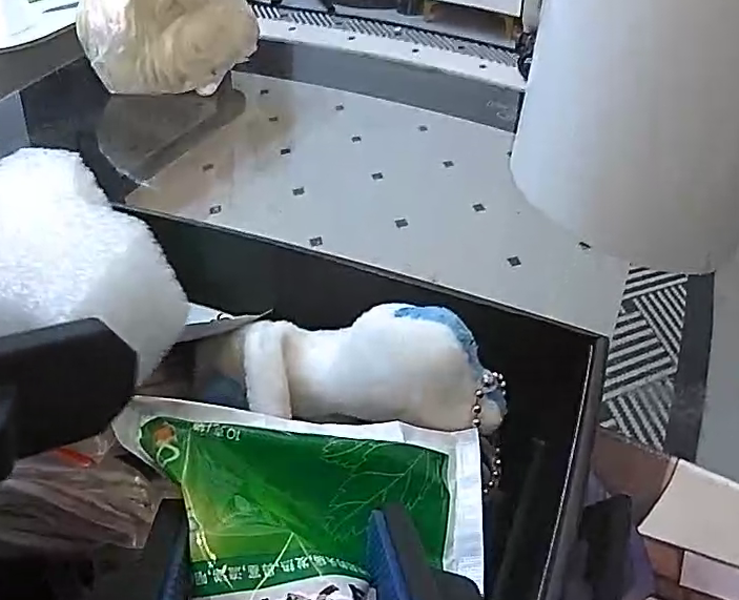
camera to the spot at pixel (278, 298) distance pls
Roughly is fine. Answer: Its depth is about 7 inches.
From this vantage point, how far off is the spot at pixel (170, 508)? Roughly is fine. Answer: That's 4 inches.
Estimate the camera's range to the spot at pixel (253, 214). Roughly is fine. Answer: Looks like 12 inches.
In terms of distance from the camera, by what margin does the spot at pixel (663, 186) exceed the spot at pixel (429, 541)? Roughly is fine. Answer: Depth difference is 6 inches.
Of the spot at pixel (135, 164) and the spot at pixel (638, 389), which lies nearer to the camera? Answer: the spot at pixel (638, 389)
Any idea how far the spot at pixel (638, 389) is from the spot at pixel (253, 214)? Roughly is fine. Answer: Best guess: 8 inches.
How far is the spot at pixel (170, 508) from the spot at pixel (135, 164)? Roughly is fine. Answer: They're about 11 inches apart.
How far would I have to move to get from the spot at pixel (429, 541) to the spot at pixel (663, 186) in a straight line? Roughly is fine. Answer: My estimate is 9 inches.
